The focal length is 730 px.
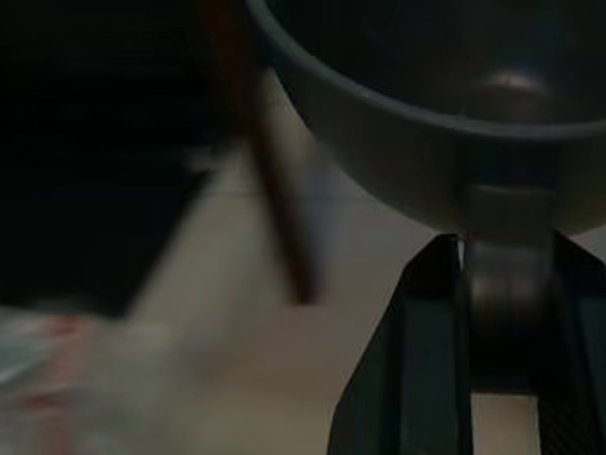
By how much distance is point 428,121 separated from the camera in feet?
0.280

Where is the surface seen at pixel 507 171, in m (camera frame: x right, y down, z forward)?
(0.025, -0.007, 0.088)

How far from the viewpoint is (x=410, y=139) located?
90mm

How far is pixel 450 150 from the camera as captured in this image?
0.088 metres

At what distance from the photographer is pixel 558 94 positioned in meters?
0.155

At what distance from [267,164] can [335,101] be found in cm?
86.8

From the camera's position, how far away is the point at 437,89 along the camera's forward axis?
16.1cm

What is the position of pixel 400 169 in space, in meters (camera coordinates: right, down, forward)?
(0.013, -0.008, 0.098)

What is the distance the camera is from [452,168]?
9.1 cm

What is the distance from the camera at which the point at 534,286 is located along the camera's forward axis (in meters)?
0.086

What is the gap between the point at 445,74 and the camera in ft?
0.531

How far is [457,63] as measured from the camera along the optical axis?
161 mm

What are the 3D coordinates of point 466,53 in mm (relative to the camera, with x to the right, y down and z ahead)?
(37, -40, 160)

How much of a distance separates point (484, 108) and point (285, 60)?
7.1 centimetres

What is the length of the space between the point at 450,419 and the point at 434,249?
2.9 centimetres

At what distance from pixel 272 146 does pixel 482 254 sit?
872 mm

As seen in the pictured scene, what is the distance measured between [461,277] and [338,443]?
0.084ft
